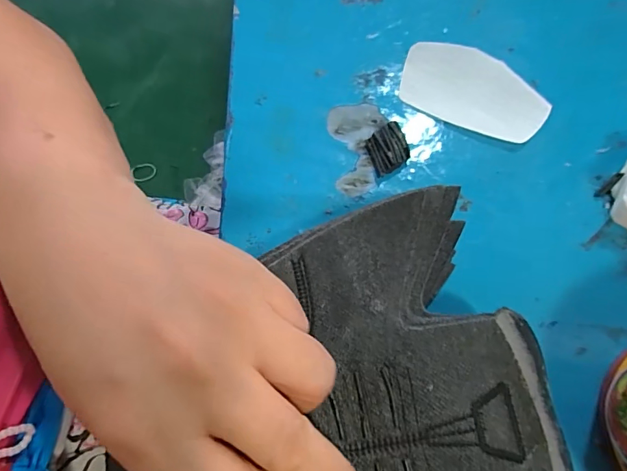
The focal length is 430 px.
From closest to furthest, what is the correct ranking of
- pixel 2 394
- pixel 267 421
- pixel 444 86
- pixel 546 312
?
pixel 267 421 < pixel 2 394 < pixel 546 312 < pixel 444 86

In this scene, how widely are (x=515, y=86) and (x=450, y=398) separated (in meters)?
0.20

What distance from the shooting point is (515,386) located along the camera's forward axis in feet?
0.59

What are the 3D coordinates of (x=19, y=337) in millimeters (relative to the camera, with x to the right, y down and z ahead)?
(-115, 40, 169)

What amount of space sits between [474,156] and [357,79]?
3.58 inches

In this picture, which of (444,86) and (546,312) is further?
(444,86)

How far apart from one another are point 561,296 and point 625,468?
3.39 inches

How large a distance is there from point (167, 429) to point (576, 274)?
0.768ft

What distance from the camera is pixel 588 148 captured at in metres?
0.27

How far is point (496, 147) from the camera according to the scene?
0.27 m

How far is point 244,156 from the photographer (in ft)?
0.90

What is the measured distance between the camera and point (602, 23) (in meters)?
0.30

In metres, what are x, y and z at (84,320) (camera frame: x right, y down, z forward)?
(-0.072, 0.027, 0.135)

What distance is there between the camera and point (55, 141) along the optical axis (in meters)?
0.17

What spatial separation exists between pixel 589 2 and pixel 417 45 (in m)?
0.13

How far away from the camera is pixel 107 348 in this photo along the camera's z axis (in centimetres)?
13.0

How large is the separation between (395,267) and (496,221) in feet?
0.33

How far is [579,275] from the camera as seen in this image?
0.823 feet

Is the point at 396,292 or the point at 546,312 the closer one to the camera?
the point at 396,292

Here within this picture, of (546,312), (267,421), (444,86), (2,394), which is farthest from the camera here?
(444,86)

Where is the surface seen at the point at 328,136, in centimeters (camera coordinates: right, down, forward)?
(0.9, -6.3, 27.6)

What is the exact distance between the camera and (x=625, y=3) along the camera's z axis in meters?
0.30

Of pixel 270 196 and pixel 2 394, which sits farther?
pixel 270 196
